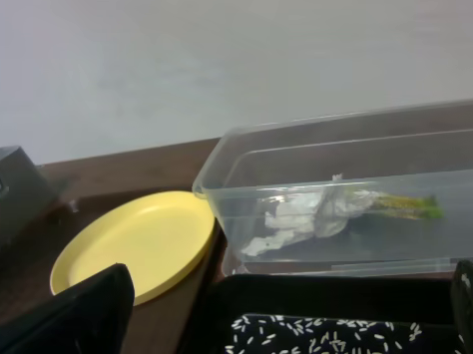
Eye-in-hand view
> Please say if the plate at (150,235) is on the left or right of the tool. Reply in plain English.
Left, that's it.
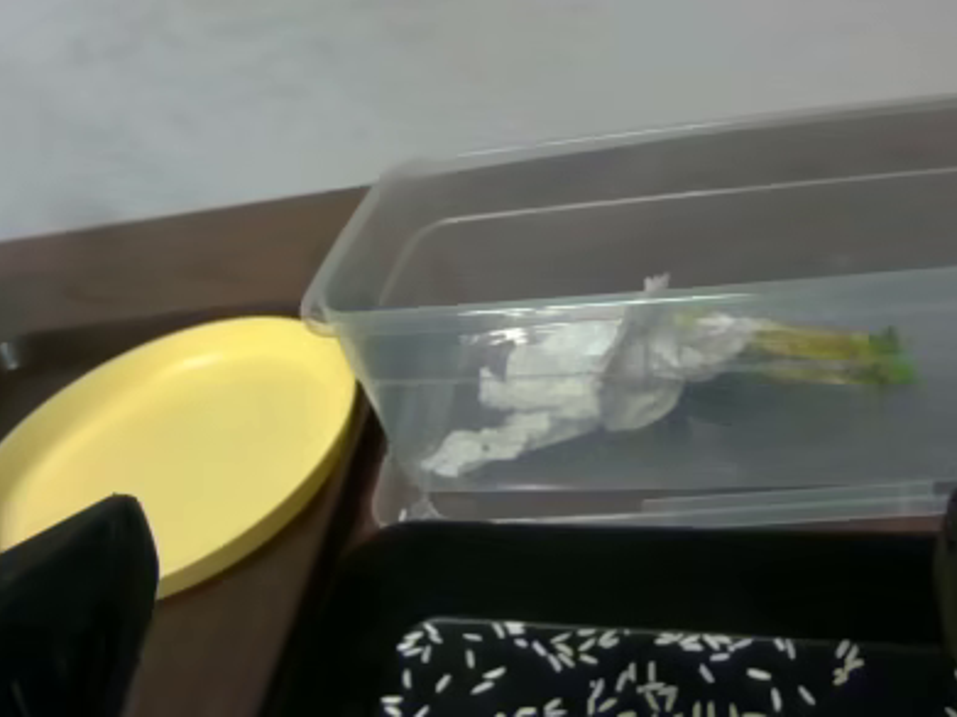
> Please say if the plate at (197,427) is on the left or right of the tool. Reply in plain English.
Left, that's it.
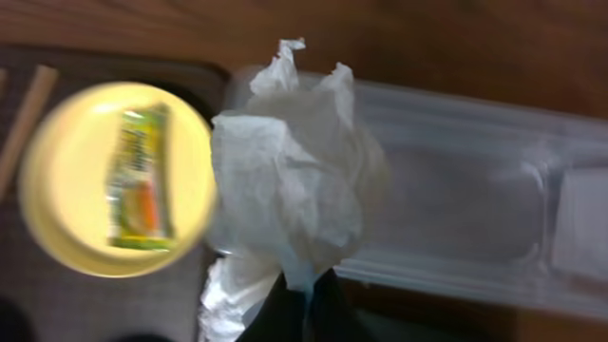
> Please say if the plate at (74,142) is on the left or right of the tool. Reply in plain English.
Left, that's it.
